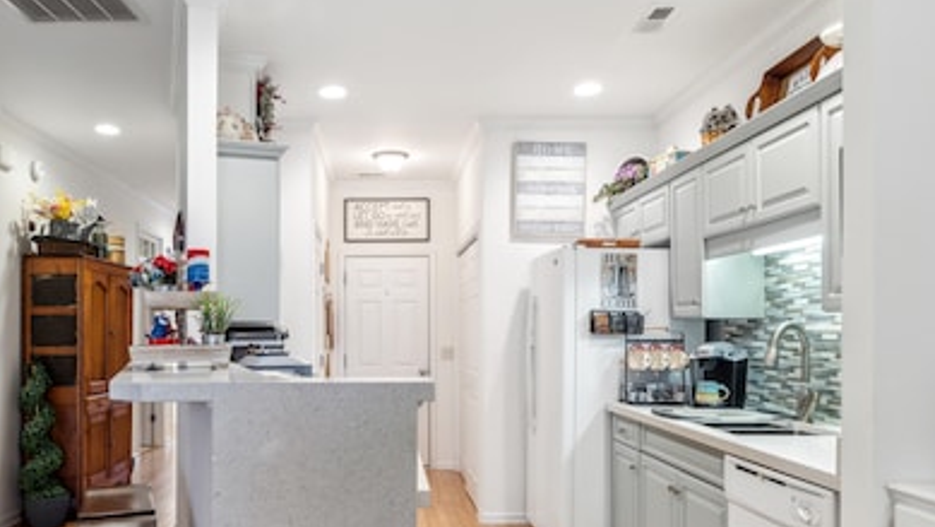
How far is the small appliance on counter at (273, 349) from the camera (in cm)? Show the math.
Endpoints: (230, 356), (312, 366)
Actual size ≈ 30.7 cm
Size in the image = √((312 - 230)² + (366 - 356)²) = 83 px
Focal length ≈ 690 px
Distance = focal length · actual size / size in the image = 690 · 30.7 / 83 = 255.2 cm
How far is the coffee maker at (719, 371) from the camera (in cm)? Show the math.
Endpoints: (719, 341), (719, 406)
Actual size ≈ 33.1 cm
Size in the image = 406 - 341 = 65 px
Distance = focal length · actual size / size in the image = 690 · 33.1 / 65 = 351.4 cm
